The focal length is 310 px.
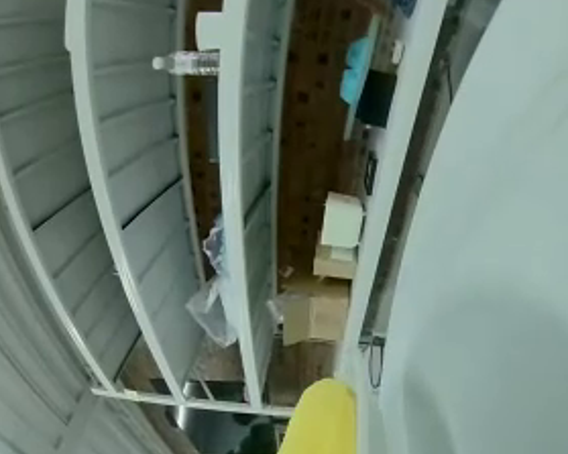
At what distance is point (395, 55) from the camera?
74.8 centimetres

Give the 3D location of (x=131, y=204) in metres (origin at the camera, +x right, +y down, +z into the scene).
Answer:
(-0.527, -0.097, 1.117)

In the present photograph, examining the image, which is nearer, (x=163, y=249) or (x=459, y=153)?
(x=459, y=153)

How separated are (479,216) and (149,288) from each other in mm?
1271

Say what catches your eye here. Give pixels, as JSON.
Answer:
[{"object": "corn", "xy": [308, 436]}]

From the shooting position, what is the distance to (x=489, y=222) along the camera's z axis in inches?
4.56

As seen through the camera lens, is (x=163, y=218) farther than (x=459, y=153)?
Yes

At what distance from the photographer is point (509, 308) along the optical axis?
0.285ft

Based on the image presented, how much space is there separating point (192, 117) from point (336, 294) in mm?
978

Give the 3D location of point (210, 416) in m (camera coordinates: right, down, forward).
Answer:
(-0.565, 1.220, 1.856)

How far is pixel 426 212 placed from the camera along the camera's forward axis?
0.203 metres

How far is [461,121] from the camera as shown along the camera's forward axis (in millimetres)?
169

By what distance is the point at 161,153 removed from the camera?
4.269 feet

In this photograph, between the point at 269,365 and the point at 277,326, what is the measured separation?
43.2 centimetres

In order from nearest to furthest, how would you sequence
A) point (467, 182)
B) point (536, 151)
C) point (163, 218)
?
point (536, 151) → point (467, 182) → point (163, 218)

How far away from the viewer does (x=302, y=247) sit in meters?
1.602

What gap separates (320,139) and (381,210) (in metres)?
0.630

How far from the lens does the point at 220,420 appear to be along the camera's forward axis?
1.870m
